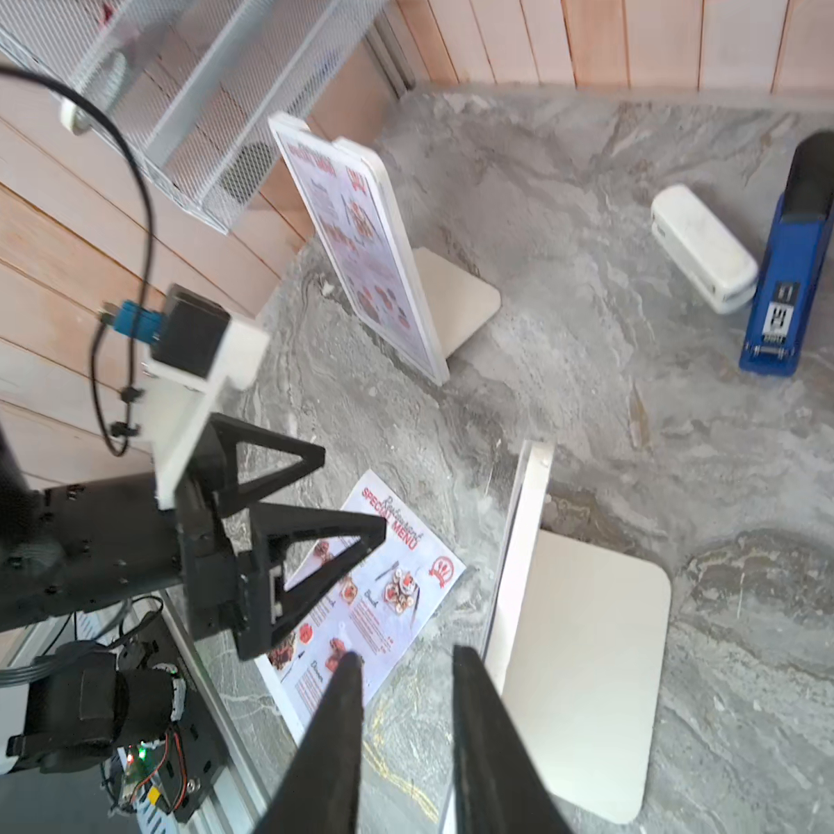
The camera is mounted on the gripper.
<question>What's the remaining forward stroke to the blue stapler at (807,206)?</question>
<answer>roughly 0.275 metres</answer>
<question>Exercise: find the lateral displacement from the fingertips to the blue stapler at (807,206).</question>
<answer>0.262 metres to the right</answer>
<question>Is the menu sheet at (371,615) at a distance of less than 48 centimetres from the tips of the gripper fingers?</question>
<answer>yes</answer>
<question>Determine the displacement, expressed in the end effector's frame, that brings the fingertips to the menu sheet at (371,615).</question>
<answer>0.039 metres to the left / 0.253 metres down / 0.237 metres forward</answer>
